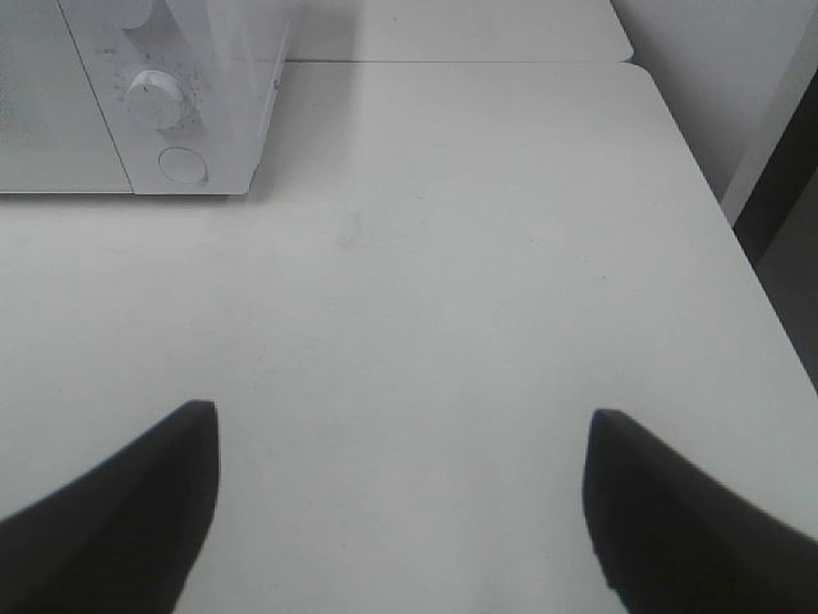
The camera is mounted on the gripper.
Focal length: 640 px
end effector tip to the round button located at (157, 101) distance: 15.6 inches
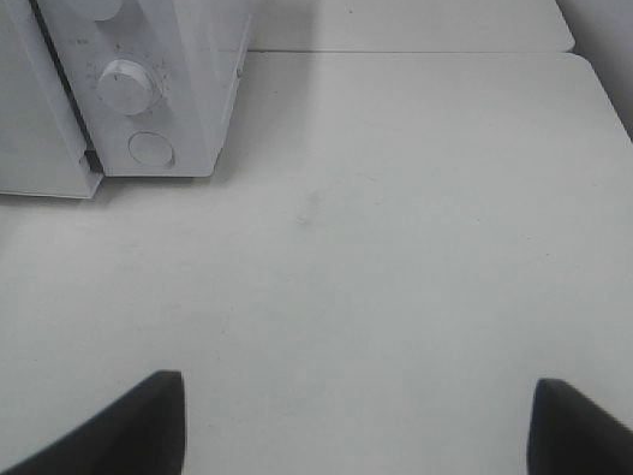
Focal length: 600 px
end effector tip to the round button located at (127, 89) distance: 15.6 inches
